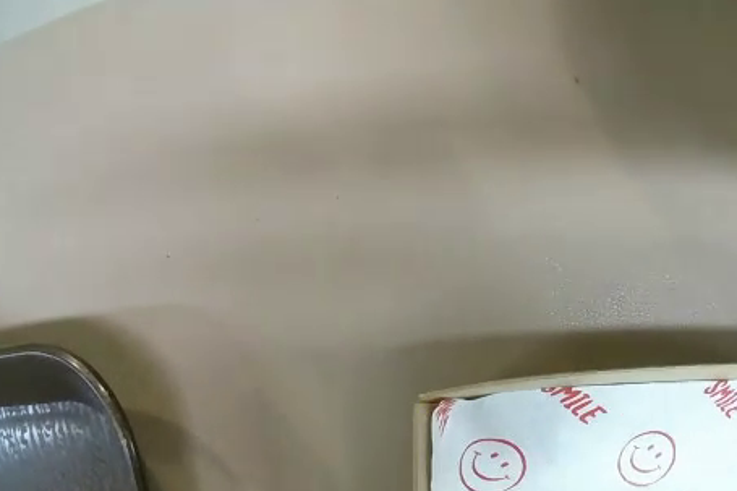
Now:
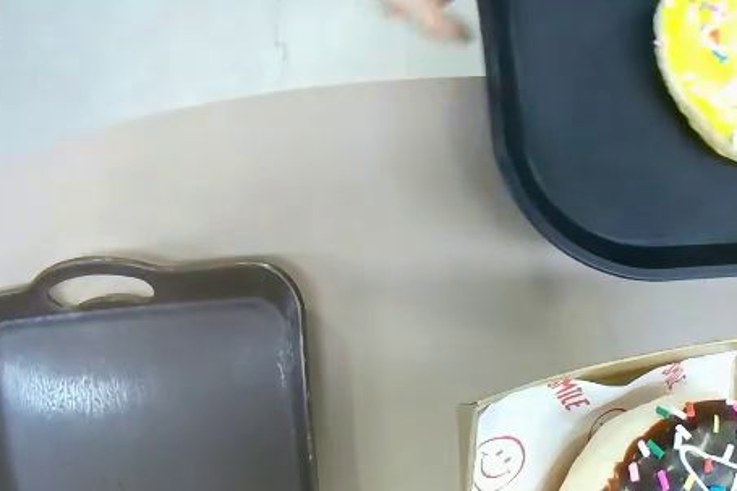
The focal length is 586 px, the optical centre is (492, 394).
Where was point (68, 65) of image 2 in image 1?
out of view
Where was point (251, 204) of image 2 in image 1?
[47, 216]
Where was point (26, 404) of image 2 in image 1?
out of view
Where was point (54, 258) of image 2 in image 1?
out of view
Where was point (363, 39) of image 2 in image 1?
out of view
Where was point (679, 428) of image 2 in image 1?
moved
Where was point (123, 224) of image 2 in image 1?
out of view
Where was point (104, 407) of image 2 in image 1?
out of view
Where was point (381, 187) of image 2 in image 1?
[285, 152]
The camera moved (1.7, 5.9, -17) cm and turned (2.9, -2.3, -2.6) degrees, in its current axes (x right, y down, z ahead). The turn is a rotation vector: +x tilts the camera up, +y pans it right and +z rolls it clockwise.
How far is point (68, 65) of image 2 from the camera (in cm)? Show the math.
In image 1: out of view, so can't triangulate
Estimated depth: about 28.2 cm
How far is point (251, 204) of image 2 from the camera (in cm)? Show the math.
In image 1: (47, 216)
Lens distortion: too large to triangulate
Estimated depth: about 30.8 cm
